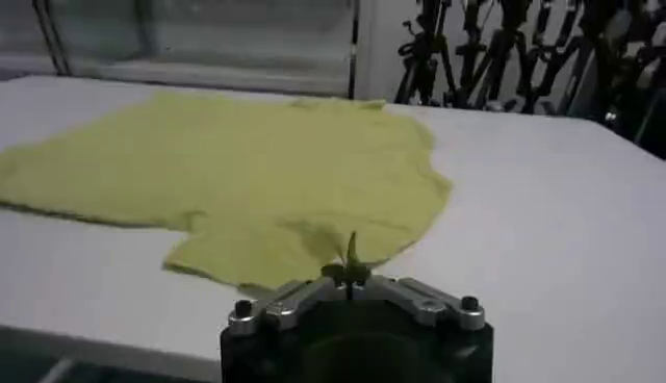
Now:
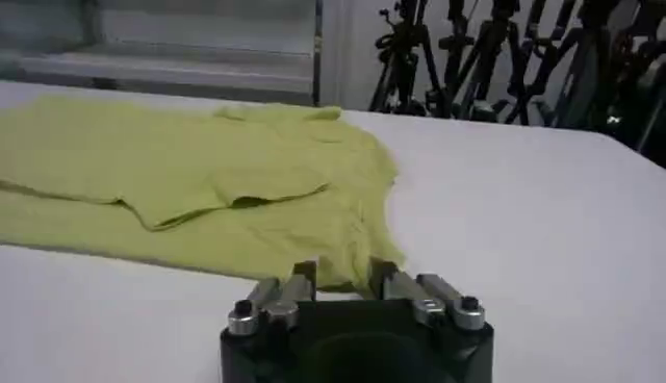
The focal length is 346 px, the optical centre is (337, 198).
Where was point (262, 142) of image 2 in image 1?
[331, 123]
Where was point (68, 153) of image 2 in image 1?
[200, 129]
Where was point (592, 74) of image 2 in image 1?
[592, 76]
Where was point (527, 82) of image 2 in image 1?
[534, 84]
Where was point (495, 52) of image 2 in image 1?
[505, 58]
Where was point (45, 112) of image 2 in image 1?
[164, 104]
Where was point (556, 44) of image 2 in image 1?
[560, 50]
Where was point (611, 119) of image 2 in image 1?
[608, 115]
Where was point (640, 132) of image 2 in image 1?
[637, 127]
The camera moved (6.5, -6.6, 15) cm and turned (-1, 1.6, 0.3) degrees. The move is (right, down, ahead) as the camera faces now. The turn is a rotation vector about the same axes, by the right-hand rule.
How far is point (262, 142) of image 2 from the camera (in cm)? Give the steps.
In image 1: (331, 123)
Lens distortion: small
Corrected for the turn = (331, 123) rotated by (1, -1.6, -0.3) degrees = (321, 117)
Shift in x = 321 - 262 = 59 px
Pixels from centre = 321 - 337 = -16 px
Depth = (focal length * move right - pixels from centre * move ahead) / shift = (346 * 6.5 - (-16) * 15) / 59 = (2249 - (-240)) / 59 = 2489 / 59 = 42.2 cm
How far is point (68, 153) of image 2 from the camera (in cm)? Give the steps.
In image 1: (200, 129)
Lens distortion: small
Corrected for the turn = (200, 129) rotated by (1, -1.6, -0.3) degrees = (188, 123)
Shift in x = 188 - 68 = 120 px
Pixels from centre = 188 - 337 = -149 px
Depth = (focal length * move right - pixels from centre * move ahead) / shift = (346 * 6.5 - (-149) * 15) / 120 = (2249 - (-2235)) / 120 = 4484 / 120 = 37.4 cm
